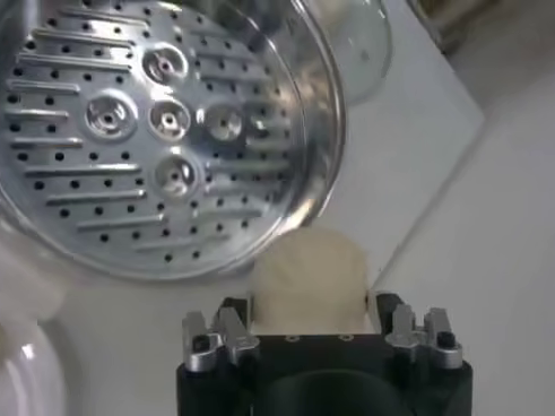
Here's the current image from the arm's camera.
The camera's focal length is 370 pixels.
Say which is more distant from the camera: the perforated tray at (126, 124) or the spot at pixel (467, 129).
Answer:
The spot at pixel (467, 129)
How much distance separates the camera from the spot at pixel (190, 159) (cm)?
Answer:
34.8 cm
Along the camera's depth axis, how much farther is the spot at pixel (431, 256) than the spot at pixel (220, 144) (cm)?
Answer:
20.2 cm
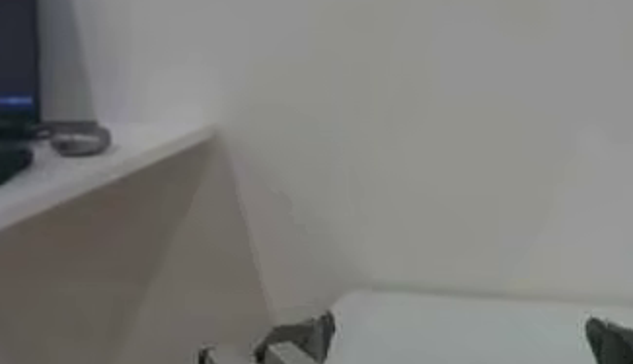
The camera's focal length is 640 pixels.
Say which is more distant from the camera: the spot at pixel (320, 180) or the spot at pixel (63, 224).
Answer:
The spot at pixel (63, 224)
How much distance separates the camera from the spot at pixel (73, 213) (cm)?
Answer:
93.1 cm
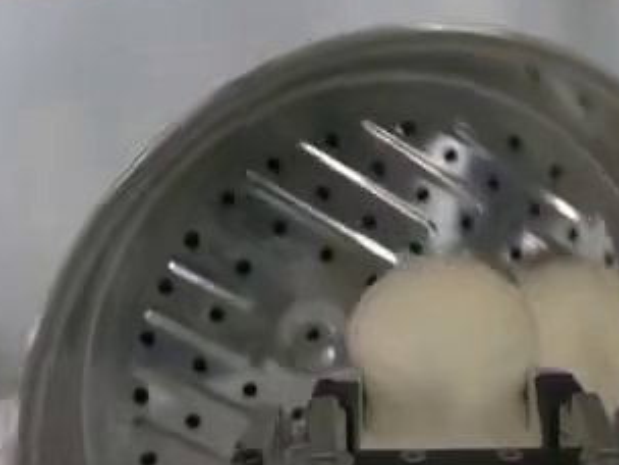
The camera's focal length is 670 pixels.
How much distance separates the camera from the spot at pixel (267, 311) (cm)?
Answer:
30.1 cm
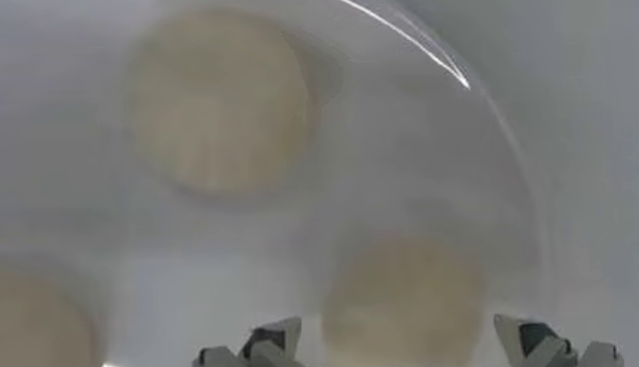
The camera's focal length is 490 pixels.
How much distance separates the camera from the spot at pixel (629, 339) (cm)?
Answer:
27.1 cm
